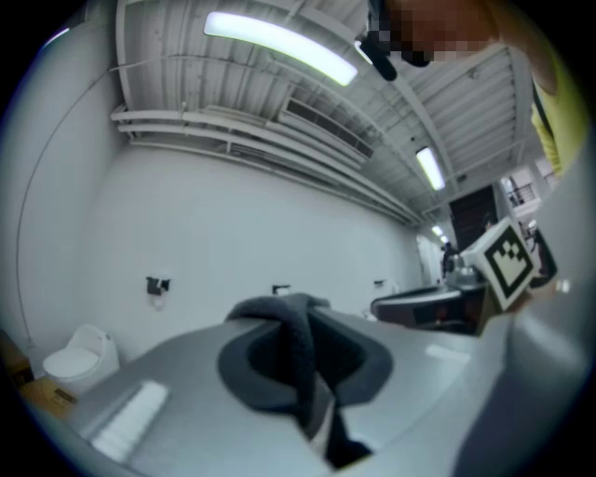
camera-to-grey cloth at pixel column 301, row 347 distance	0.09 m
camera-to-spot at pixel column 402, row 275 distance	2.70 m
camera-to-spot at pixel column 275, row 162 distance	1.69 m
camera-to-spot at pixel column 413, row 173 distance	2.03 m
